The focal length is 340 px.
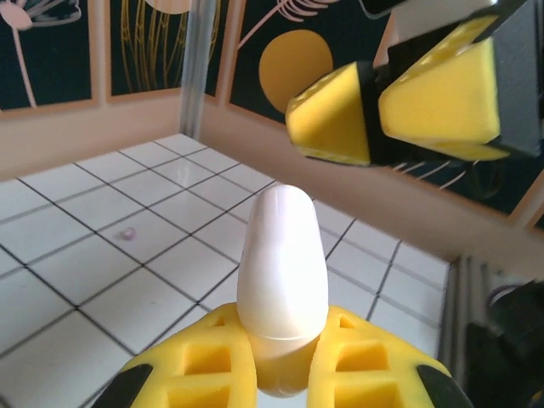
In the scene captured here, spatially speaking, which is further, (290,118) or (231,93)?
(231,93)

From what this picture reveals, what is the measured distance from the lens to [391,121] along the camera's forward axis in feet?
0.39

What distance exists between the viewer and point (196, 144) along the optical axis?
0.85m

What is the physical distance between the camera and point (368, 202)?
0.76 m

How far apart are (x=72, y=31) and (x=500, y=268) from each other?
2.985 feet

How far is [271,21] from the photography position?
719 millimetres

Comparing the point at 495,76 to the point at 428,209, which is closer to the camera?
the point at 495,76

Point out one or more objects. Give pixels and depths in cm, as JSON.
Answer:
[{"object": "shut charging case", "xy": [283, 263], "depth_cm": 7.3}]

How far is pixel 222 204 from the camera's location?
64.6cm

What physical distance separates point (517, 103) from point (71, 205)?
59.0cm

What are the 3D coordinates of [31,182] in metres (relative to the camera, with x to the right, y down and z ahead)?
(-0.406, -0.040, 0.566)

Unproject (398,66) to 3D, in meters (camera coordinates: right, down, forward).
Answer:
(0.073, -0.079, 0.190)

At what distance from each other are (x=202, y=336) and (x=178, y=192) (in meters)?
0.60

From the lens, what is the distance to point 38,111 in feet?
1.85

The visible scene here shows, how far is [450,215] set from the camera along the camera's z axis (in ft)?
2.25

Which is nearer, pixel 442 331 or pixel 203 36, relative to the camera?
pixel 442 331

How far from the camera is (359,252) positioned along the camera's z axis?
2.028 feet

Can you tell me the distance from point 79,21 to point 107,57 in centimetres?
7.8
